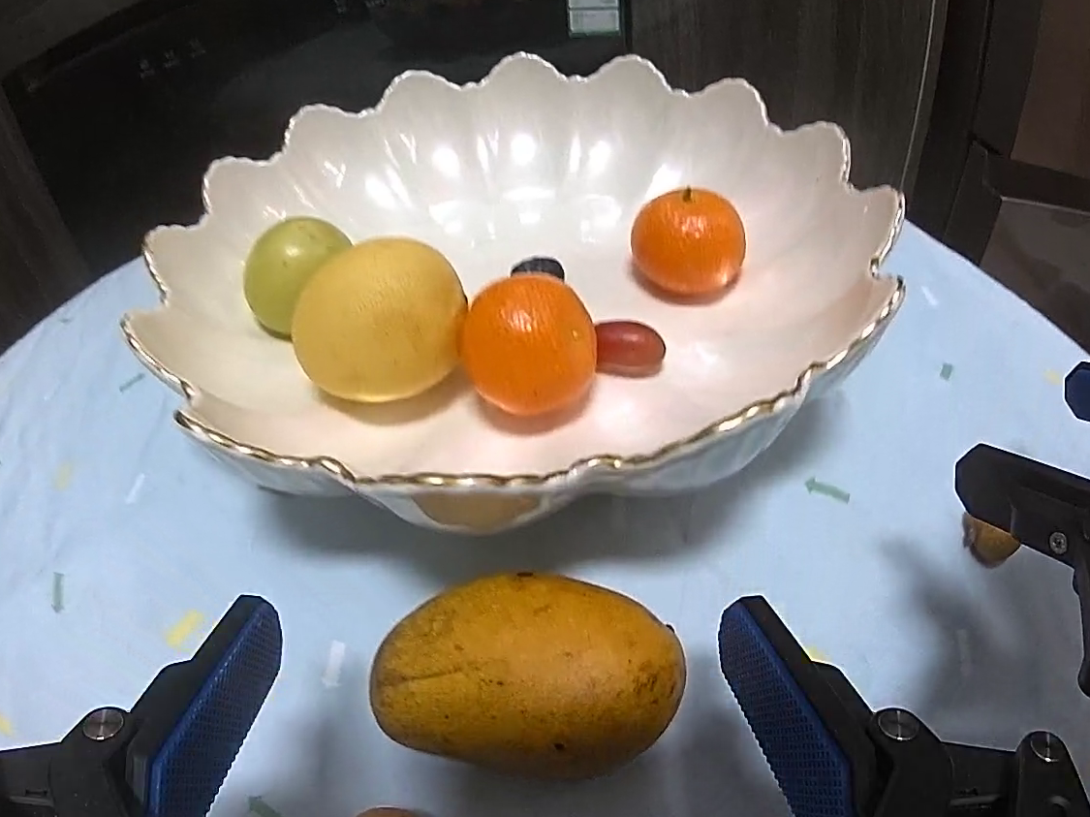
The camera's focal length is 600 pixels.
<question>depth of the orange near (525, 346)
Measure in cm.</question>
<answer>17.3 cm.</answer>
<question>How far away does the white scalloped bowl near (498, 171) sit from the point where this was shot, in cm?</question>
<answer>29.5 cm.</answer>
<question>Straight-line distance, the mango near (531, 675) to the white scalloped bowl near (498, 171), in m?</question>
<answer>0.260 m.</answer>
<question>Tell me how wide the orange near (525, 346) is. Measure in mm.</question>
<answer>42 mm.</answer>
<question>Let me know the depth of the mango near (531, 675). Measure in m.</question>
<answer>0.119 m.</answer>
